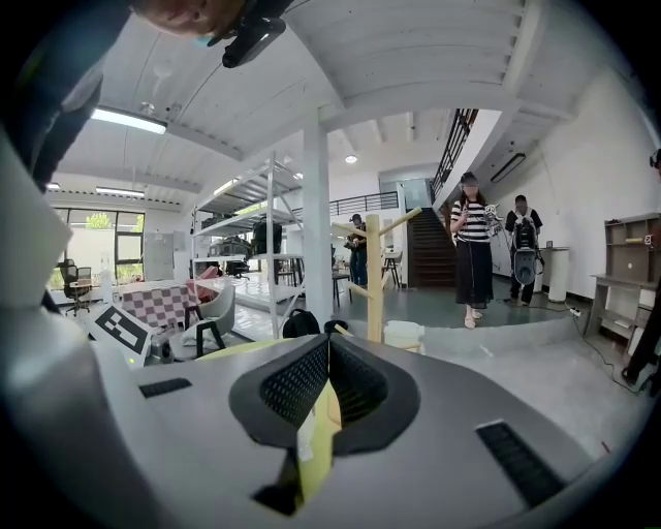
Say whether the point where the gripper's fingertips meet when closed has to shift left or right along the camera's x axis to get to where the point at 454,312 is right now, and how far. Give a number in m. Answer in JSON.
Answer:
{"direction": "right", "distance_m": 1.446}

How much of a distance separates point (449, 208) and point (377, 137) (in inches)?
172.89

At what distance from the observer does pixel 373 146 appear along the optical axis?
638.0 cm

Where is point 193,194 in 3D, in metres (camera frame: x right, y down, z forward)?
(-3.823, -1.828, 3.281)

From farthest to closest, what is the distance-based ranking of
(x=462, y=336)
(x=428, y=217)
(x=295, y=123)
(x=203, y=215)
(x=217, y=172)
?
(x=428, y=217)
(x=203, y=215)
(x=217, y=172)
(x=295, y=123)
(x=462, y=336)

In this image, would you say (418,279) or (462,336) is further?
(418,279)

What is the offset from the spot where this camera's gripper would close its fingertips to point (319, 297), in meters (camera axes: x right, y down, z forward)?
(-0.119, 0.313, 1.445)

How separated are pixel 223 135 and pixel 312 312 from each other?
9.282ft

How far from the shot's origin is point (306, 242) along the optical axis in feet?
5.226

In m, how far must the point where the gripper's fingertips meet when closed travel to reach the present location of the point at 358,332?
1.580

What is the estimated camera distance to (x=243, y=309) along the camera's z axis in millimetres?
2390

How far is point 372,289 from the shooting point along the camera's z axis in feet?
0.731

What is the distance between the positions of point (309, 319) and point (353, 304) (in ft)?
3.361

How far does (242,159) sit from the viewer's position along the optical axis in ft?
7.084

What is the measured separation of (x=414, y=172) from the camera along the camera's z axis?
20.828 feet

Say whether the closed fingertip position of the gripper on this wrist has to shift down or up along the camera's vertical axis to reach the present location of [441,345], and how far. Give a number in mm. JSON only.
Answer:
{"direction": "down", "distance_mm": 641}

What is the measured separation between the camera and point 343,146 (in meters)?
6.062

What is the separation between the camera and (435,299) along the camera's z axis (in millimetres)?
2102

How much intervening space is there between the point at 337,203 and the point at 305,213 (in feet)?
20.700

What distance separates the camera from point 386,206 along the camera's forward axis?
6.799 m

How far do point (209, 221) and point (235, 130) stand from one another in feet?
4.679

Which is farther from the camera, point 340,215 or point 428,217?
point 340,215

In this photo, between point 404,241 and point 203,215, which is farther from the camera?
point 203,215

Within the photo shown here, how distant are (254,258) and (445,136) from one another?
8680 millimetres

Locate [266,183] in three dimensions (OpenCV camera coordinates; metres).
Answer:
(-0.740, -0.881, 1.594)

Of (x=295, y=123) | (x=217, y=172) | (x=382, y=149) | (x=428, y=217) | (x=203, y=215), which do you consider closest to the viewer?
(x=295, y=123)

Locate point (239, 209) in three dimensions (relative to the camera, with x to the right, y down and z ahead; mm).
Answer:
(-1566, -871, 2335)
